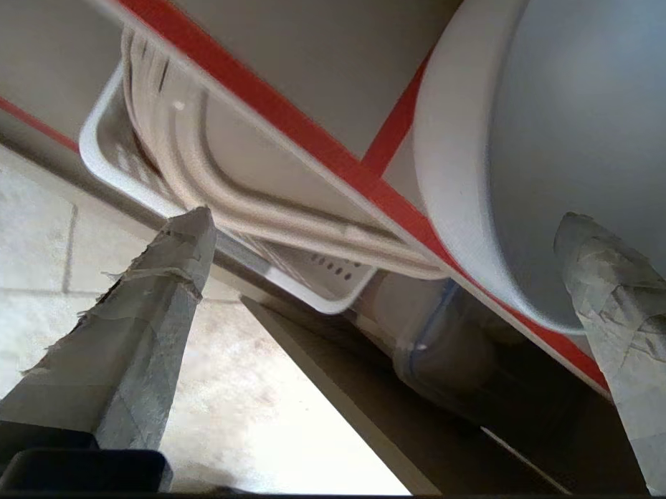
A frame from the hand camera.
Quick check: how far is the spot at column 321, row 108 from the spot at pixel column 606, row 133 (centimeters)? 10.3 cm
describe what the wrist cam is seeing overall The view is tilted, looking at a cabinet or shelf unit with red edging above a light tiled floor. A white plastic basket with off-white curved items sits on the lower level next to a clear container, and a big rounded white object is on the upper right. Two gripper fingers wrapped in worn grey tape reach in from the bottom left and the right.
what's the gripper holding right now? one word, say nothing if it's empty nothing
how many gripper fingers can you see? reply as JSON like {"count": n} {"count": 2}
Where along the depth axis is the spot at column 627, row 112, counting from the camera (centimeters)? 15.8 cm
Compute the depth of the spot at pixel column 606, row 133 in camera coordinates. (in centimeters) 16.2 cm
Is the separation between the spot at column 3, row 366 and the camera under 30 cm? (Y/N) N
